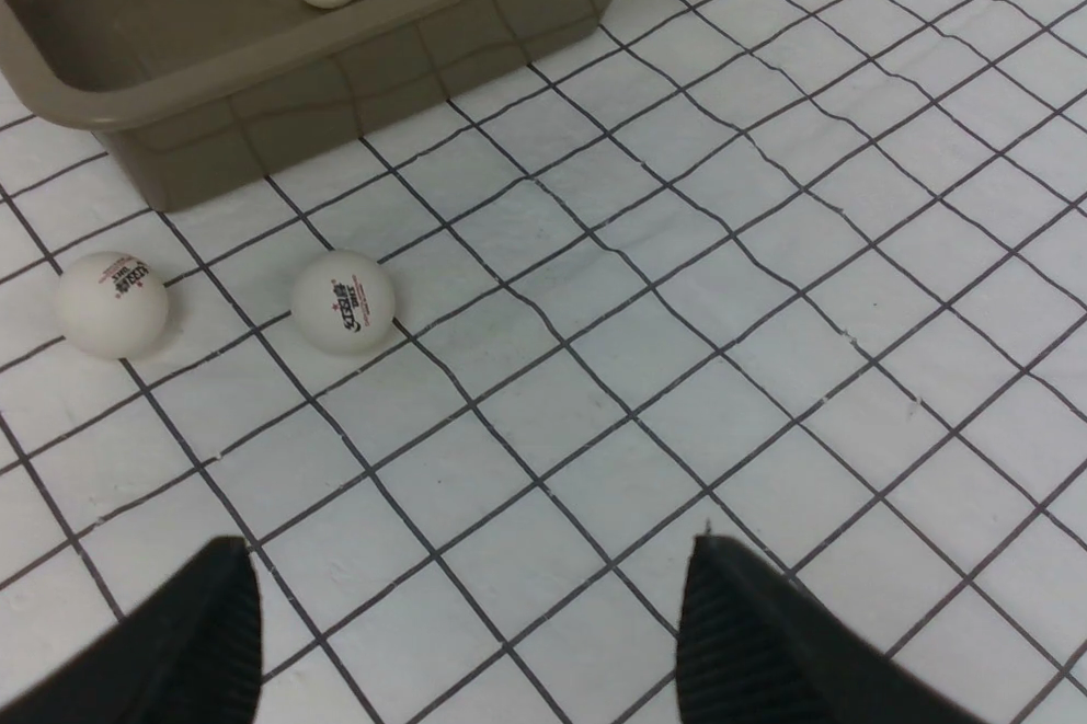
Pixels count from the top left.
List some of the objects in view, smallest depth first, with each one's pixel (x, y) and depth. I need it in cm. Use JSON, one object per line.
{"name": "white ball", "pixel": [110, 305], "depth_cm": 35.7}
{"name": "white ball", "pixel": [343, 302], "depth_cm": 36.3}

